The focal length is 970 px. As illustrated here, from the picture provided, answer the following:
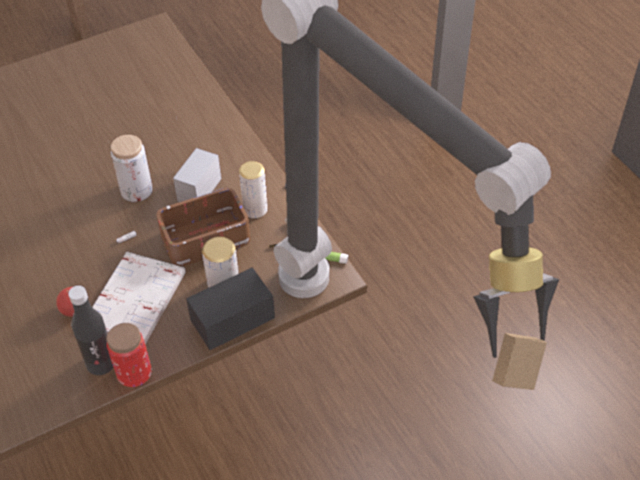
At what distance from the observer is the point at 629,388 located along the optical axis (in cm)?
274.4

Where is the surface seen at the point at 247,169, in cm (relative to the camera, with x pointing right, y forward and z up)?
(-15.5, 208.1, 15.1)

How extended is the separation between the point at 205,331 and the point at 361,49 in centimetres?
68.8

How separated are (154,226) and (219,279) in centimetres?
26.4

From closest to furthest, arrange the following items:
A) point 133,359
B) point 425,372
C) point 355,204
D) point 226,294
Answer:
point 133,359 < point 226,294 < point 425,372 < point 355,204

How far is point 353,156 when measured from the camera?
3351mm

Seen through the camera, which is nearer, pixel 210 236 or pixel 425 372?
pixel 210 236

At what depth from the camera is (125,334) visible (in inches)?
71.42

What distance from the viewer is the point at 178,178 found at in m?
2.15

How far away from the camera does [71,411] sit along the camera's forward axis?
6.104ft

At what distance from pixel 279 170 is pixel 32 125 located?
0.63 metres

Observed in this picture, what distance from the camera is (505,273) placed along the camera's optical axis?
1.54 metres

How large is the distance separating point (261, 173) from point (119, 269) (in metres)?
0.36

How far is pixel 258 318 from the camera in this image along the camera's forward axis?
77.20 inches

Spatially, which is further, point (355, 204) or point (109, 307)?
point (355, 204)

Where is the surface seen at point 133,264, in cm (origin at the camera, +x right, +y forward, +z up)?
(-39.7, 207.1, -5.2)

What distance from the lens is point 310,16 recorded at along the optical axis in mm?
1479
